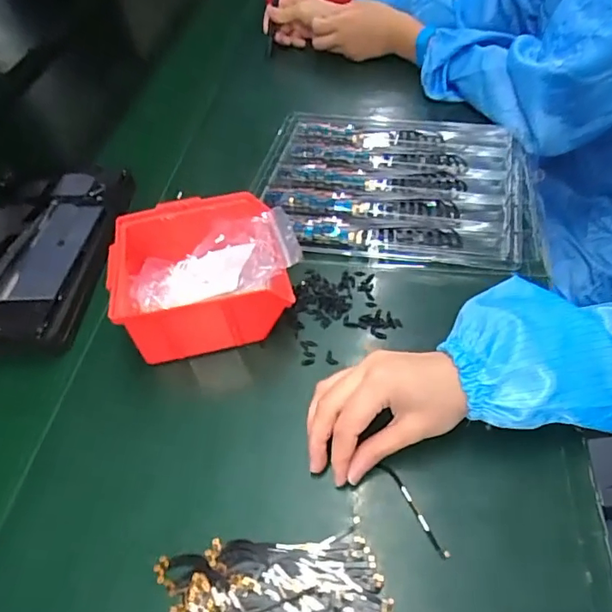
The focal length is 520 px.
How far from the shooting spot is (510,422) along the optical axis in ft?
1.07

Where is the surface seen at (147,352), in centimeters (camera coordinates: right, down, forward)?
(-12.3, 3.7, 42.5)

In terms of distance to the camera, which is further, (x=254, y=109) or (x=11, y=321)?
(x=254, y=109)

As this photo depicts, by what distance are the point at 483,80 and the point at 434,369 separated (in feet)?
1.43

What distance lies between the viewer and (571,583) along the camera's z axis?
0.956ft

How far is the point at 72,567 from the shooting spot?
0.34m

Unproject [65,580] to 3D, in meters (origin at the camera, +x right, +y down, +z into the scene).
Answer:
(-0.150, 0.173, 0.341)

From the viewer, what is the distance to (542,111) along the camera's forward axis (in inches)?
21.74

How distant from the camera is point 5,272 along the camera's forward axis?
1.667 feet

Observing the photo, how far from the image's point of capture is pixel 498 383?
32.7 cm

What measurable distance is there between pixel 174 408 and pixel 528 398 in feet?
0.83

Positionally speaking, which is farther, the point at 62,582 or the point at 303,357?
the point at 303,357

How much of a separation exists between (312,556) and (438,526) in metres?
0.08

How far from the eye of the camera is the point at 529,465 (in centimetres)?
33.7

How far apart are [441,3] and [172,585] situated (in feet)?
2.55

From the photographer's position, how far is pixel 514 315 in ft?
1.10

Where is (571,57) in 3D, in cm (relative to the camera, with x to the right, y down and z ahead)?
(26.5, -24.8, 50.7)

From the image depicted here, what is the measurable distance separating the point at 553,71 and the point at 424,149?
14.7 centimetres

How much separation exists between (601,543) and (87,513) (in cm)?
32.9

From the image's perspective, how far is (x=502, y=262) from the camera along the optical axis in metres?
0.45

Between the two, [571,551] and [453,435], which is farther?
[453,435]

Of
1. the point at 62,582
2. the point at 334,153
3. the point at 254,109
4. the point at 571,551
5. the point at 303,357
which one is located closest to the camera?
the point at 571,551

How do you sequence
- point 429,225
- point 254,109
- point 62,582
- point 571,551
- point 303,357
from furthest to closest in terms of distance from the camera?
point 254,109 > point 429,225 > point 303,357 > point 62,582 > point 571,551
